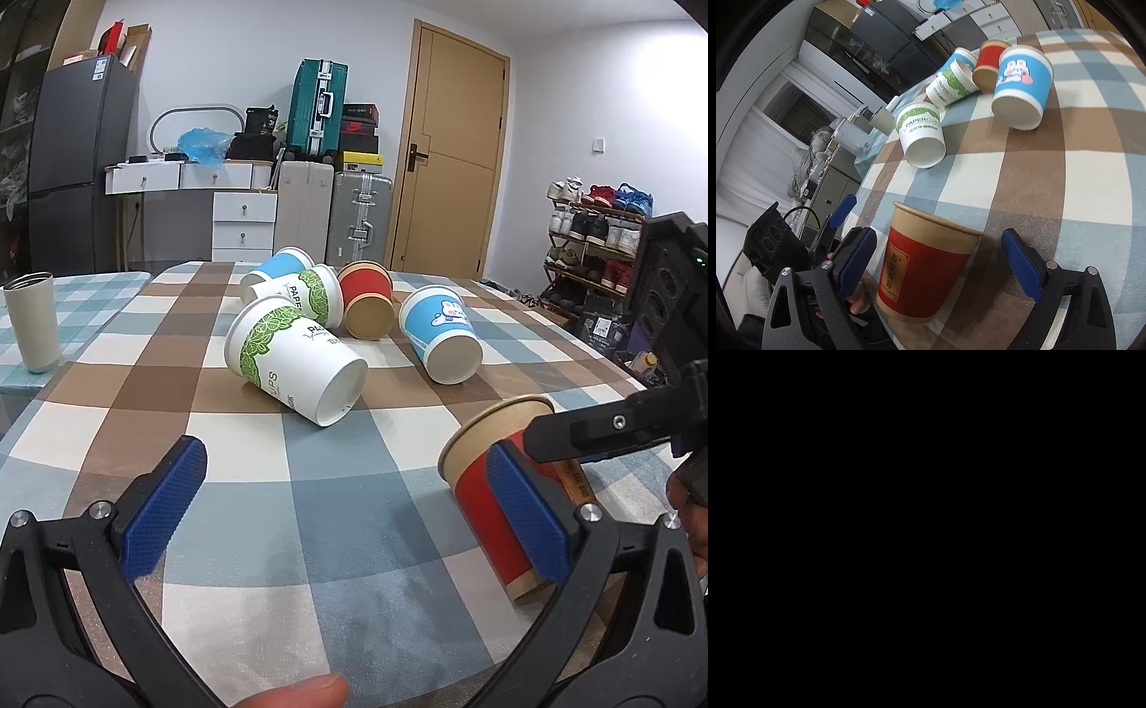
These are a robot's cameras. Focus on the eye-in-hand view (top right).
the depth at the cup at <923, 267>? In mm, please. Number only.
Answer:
94
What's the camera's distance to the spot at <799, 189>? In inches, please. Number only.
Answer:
59.8
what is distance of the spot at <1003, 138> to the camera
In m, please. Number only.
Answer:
0.178
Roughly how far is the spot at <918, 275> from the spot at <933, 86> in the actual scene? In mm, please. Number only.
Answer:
301
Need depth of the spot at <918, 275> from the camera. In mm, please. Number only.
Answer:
94
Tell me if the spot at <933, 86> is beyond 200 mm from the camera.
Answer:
Yes.
